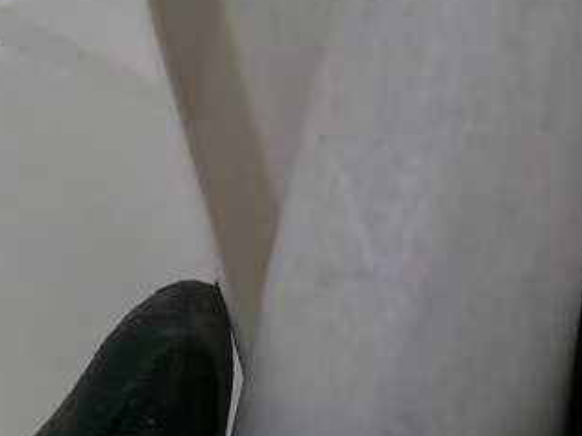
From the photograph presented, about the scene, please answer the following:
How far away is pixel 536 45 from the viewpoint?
71mm

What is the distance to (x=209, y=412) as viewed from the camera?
77 millimetres

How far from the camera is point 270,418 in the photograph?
0.07 m

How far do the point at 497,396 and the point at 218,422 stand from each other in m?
0.03

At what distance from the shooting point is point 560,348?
0.07 meters

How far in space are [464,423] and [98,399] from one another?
34 millimetres

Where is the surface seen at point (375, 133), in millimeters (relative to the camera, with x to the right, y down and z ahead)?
(8, -8, 70)

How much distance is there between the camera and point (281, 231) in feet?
0.26

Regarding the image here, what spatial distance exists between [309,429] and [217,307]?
0.02 metres

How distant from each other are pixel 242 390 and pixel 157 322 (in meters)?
0.01

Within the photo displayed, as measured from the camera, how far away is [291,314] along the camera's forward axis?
73 mm

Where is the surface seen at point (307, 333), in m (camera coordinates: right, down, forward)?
(0.002, 0.011, 0.072)

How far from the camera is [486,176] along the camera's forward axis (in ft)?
0.23

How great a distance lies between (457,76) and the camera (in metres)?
0.07

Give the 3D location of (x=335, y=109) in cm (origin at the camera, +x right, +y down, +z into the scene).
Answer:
(0.4, -1.1, 7.3)

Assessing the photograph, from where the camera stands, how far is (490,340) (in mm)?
69
